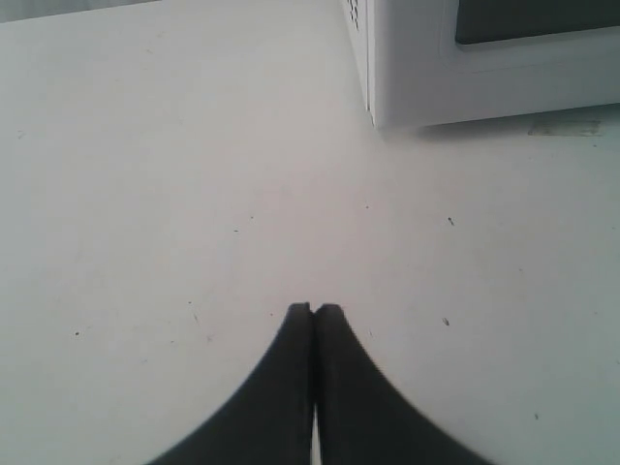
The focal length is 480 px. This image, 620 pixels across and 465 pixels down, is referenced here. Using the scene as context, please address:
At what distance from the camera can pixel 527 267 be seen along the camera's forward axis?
0.275 metres

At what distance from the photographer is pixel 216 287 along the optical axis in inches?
11.26

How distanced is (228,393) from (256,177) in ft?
0.554

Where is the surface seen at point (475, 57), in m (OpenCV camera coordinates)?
(0.108, -0.099, 0.312)

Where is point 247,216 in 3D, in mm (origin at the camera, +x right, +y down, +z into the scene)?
(-42, 4, 329)

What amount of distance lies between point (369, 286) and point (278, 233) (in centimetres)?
7.3

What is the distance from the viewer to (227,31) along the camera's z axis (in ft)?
1.850

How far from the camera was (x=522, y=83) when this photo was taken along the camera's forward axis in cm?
33.0

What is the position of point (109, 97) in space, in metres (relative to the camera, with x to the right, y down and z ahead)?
(-0.196, -0.112, 0.474)

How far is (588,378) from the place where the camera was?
224mm

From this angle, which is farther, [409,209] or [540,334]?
[409,209]

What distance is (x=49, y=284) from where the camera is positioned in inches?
11.84

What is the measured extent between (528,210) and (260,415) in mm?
281

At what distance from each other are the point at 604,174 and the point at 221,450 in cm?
34.0

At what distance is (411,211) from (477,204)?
1.70 inches

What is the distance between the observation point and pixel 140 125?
0.430 m

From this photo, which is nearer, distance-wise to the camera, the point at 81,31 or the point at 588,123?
the point at 588,123

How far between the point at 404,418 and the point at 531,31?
303 millimetres

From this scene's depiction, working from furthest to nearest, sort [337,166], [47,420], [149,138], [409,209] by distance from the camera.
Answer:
[149,138] → [337,166] → [409,209] → [47,420]

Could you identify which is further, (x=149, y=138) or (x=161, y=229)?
(x=149, y=138)

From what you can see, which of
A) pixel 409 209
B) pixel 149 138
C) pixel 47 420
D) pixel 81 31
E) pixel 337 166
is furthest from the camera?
pixel 81 31

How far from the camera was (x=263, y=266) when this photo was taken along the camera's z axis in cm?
29.4

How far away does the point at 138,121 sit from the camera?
17.12 inches
